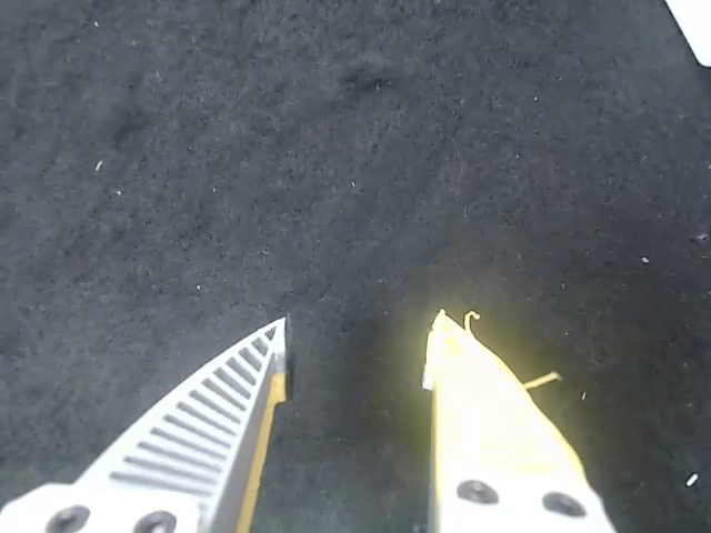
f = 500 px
Question: The spot at pixel (260, 421) is less than 9 inches from camera, true? Return JSON.
Answer: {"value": true}

Question: Could you work out the distance between the spot at pixel (658, 429) and the spot at pixel (507, 33)? Use inches. Return JSON.
Answer: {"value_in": 5.2}

Question: What's the straight distance from the spot at pixel (563, 431) over to the spot at pixel (260, 421)? Use inches. Return JSON.
Answer: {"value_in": 4.0}

Question: Estimate the real-world distance between the spot at pixel (448, 160) and the spot at pixel (321, 214). Use inches. Return JSON.
Answer: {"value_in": 1.7}

Question: Camera distance of the spot at pixel (658, 429)? Use inches. Return JSON.
Answer: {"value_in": 6.0}

Question: Need depth of the spot at pixel (448, 160) from the camera. Use inches. Return JSON.
Answer: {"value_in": 6.3}

Question: Let me know whether the spot at pixel (563, 431) is farther from the camera than 4 inches. Return JSON.
Answer: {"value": true}

